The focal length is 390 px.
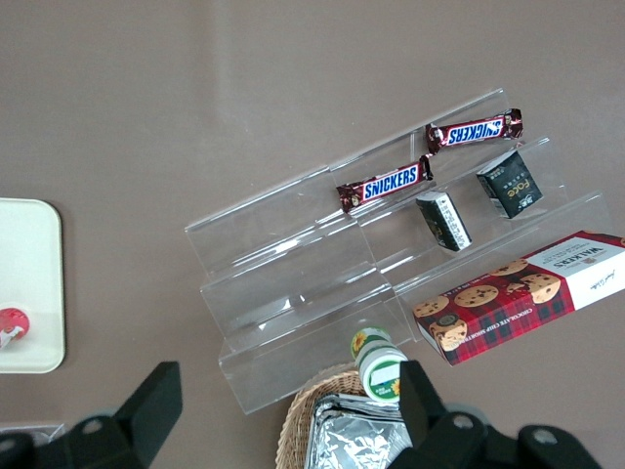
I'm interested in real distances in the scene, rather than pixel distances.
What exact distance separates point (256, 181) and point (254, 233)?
76mm

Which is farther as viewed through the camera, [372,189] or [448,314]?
[372,189]

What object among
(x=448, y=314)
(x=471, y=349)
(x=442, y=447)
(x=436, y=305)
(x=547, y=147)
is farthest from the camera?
(x=547, y=147)

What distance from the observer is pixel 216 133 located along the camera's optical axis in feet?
1.825

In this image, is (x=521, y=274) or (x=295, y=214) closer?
(x=521, y=274)

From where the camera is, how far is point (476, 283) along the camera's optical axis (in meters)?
0.499

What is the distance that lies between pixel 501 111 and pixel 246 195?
0.396m

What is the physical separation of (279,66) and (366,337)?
1.278ft

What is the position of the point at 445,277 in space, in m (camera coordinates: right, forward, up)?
(0.190, 0.578, -0.069)

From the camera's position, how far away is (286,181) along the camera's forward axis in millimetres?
568

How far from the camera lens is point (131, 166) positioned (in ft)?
1.817

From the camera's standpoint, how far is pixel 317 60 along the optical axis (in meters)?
0.552

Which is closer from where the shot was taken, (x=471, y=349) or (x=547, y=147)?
(x=471, y=349)

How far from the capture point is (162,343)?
23.17 inches

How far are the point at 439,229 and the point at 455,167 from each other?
0.428ft

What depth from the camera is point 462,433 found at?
0.096m

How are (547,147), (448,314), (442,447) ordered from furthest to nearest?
(547,147), (448,314), (442,447)

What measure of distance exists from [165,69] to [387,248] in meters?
0.410

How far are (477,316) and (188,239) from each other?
39.9cm

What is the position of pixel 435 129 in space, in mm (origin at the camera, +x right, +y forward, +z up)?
(163, 543, 143)

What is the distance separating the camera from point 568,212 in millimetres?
579

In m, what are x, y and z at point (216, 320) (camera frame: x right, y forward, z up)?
(-0.155, 0.588, -0.136)

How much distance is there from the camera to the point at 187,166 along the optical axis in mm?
558
